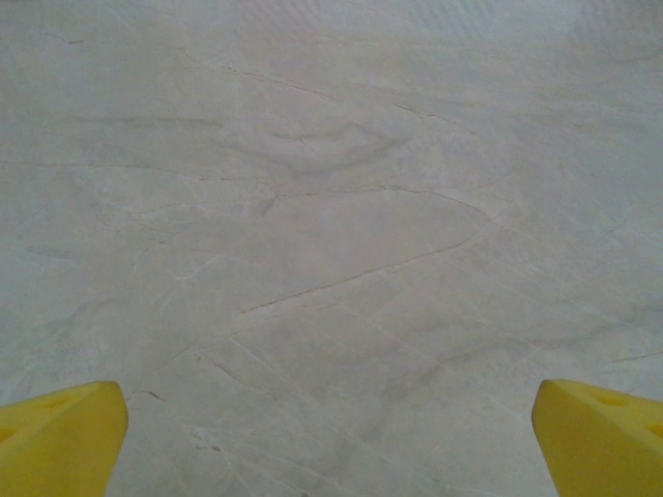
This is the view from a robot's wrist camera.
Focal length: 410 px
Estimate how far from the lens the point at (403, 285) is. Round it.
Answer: 16 centimeters
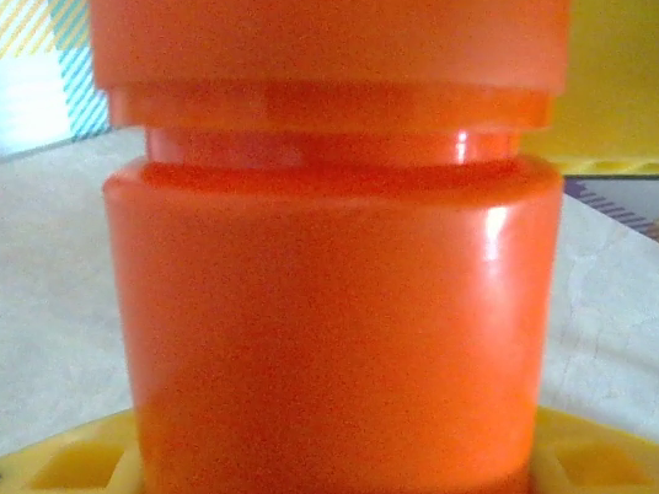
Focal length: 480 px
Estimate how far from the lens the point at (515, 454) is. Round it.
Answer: 6 centimeters
